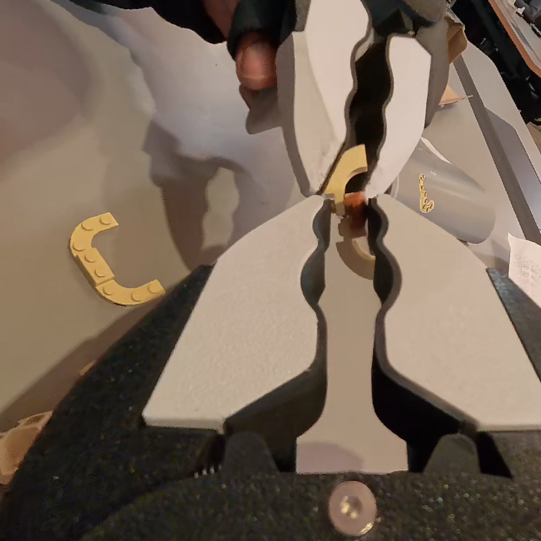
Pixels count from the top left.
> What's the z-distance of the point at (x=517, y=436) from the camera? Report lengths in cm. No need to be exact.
6
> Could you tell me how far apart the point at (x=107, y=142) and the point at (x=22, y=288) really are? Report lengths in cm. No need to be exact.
9
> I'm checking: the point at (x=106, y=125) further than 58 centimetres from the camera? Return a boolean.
false
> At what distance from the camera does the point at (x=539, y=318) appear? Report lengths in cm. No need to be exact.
7
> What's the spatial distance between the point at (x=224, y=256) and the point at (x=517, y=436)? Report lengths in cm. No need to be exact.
7
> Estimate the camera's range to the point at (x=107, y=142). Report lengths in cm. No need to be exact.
23
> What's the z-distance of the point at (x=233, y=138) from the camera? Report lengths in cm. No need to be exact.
28
